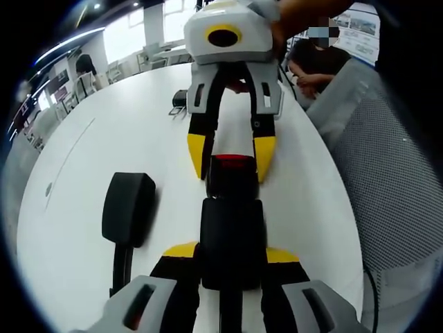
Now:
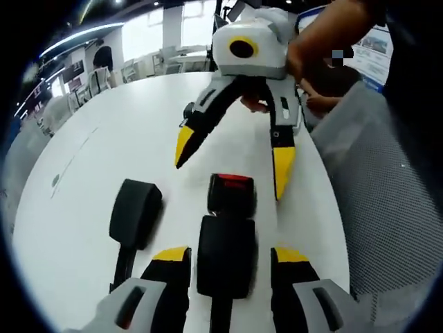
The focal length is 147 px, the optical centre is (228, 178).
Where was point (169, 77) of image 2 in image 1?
[154, 72]
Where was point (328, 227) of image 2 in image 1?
[334, 205]
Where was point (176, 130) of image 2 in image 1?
[165, 118]
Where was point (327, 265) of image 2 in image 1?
[338, 244]
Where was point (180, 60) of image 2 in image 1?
[165, 55]
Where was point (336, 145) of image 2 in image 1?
[331, 123]
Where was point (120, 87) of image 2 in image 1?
[106, 88]
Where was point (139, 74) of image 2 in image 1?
[124, 74]
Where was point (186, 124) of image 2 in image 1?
moved
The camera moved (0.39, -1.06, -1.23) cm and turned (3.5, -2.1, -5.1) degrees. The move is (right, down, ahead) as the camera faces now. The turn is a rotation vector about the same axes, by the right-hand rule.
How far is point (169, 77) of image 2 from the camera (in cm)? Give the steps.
In image 1: (154, 72)
Lens distortion: too large to triangulate
Depth ≈ 52.6 cm
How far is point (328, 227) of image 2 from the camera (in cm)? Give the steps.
In image 1: (334, 205)
Lens distortion: too large to triangulate
Depth ≈ 15.4 cm
